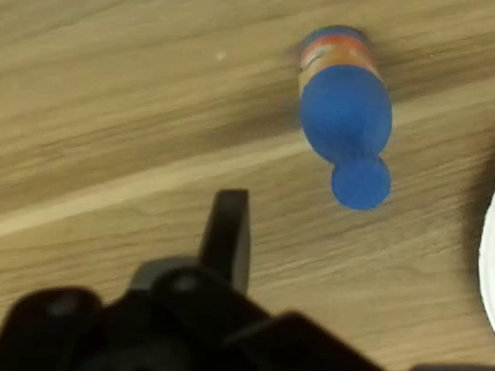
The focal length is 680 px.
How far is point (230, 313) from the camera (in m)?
0.106
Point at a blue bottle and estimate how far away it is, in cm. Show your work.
Position in the image: (345, 108)
Opposite edges: (300, 117), (391, 117)
Size in the image = 391 - 300 = 91 px
Physical size ≈ 3.1 cm
Depth = focal length * physical size / size in the image = 680 * 3.1 / 91 = 23.2 cm
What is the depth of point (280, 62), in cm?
29.7
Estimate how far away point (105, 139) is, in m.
0.309
